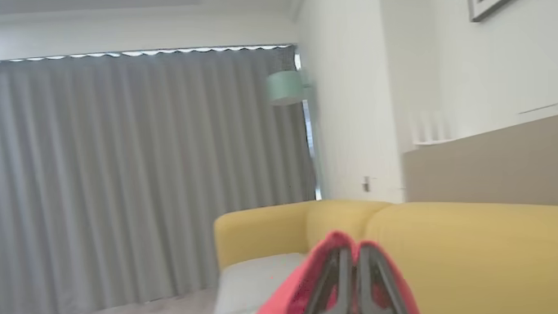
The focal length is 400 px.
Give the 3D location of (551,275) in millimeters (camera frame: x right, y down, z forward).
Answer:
(444, 189, 568)

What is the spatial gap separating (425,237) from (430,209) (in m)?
0.15

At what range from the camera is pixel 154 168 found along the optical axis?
370.2 cm

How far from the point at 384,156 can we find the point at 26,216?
3.03 meters

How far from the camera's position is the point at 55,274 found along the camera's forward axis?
3.50 metres

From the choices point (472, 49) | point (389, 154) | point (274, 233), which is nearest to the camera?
point (472, 49)

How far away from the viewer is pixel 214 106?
3.83m

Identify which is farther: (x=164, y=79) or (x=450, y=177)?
(x=164, y=79)

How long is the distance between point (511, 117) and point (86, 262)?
11.211 feet

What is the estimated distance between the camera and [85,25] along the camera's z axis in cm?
377.4

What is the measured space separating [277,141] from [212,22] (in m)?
1.17

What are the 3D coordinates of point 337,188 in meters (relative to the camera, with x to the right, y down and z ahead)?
(0.450, 0.242, 3.098)

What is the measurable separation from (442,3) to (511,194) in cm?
112.3

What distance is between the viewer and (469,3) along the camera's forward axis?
1611mm

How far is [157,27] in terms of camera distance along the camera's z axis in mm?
3836

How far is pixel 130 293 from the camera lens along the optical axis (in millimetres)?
3526

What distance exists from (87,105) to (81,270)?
137.3cm

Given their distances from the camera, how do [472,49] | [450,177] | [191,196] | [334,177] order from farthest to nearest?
[191,196]
[334,177]
[472,49]
[450,177]

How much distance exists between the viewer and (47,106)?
3.69m

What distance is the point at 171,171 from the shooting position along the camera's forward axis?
3713 millimetres

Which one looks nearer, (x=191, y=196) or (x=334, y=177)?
(x=334, y=177)

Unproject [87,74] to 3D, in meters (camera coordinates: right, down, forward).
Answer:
(-1.564, -0.665, 3.763)

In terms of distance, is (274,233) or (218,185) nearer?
(274,233)
